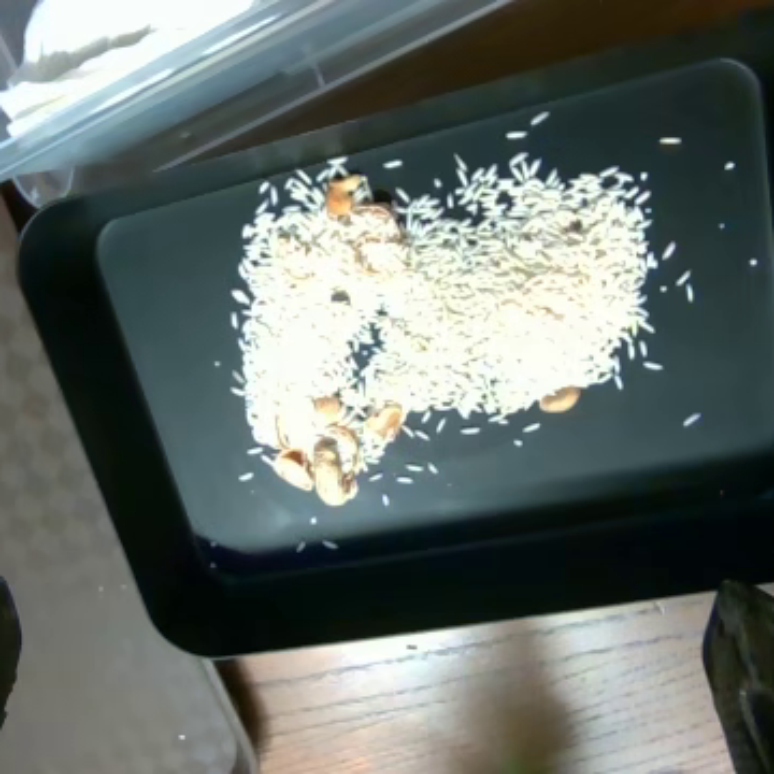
(1) Moving forward 30 cm along where it's aimed, does the hand stay short of the black tray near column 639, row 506? (yes/no)
Solution: No
(2) How far is the black tray displaced sideways from the gripper fingers? Report lengths in cm. Just the number. Count right as positive.
Solution: 11.6
